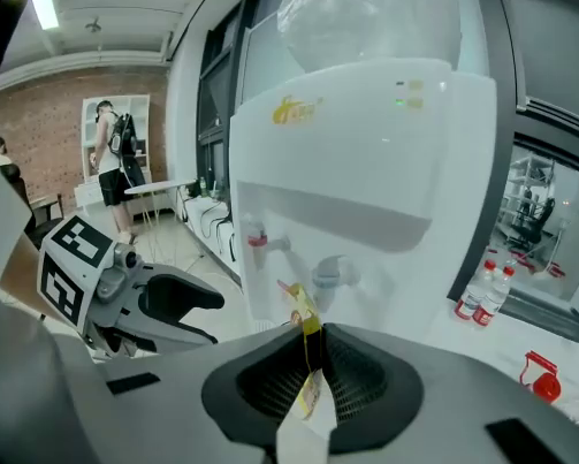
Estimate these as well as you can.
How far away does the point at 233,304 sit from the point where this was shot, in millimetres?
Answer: 1106 mm
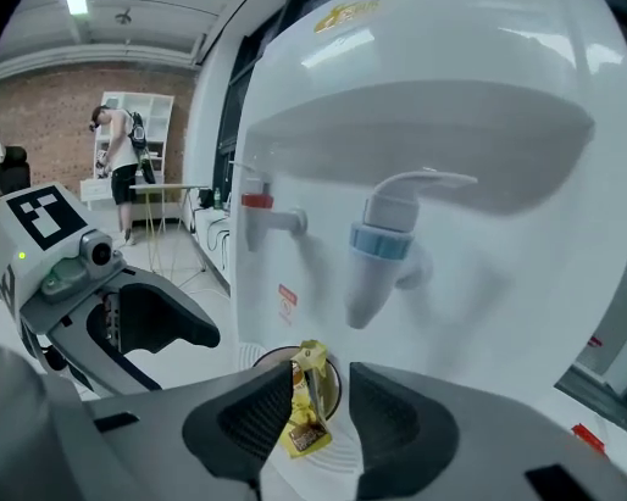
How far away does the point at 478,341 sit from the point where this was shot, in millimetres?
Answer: 68 mm
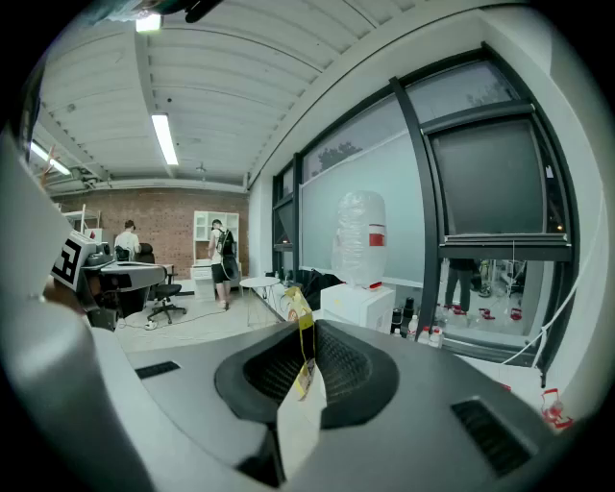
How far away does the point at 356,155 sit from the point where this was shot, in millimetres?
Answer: 1367 mm
